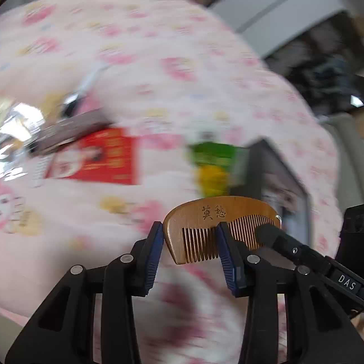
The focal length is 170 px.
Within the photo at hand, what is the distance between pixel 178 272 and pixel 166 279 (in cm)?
2.3

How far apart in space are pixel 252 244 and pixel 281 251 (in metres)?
0.027

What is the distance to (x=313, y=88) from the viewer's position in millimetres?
1388

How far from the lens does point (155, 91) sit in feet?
1.017

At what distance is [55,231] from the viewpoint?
0.151 m

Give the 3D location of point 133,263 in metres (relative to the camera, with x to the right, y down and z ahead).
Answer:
(-0.025, 0.041, 0.078)

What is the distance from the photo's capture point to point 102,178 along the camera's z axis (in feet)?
0.711

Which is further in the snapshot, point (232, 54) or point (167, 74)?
point (232, 54)

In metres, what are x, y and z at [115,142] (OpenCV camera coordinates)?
(-0.102, -0.061, 0.245)

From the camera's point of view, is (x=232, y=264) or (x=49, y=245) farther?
(x=49, y=245)

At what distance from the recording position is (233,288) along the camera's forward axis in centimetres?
6.6

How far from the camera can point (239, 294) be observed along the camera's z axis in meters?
0.064

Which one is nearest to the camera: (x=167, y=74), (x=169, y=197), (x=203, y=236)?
(x=203, y=236)

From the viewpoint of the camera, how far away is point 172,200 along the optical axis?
26.2cm

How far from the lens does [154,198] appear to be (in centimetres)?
24.9

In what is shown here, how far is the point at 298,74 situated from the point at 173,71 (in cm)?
193.8

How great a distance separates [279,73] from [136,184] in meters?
2.086

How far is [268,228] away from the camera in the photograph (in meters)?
0.138

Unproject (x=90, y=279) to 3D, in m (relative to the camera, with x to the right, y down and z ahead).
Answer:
(-0.047, 0.049, 0.068)

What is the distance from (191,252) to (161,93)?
0.313m

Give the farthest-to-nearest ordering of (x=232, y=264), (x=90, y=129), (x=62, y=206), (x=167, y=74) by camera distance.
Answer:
1. (x=167, y=74)
2. (x=90, y=129)
3. (x=62, y=206)
4. (x=232, y=264)

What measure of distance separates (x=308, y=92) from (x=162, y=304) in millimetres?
2378

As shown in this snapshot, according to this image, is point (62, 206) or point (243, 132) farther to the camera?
point (243, 132)
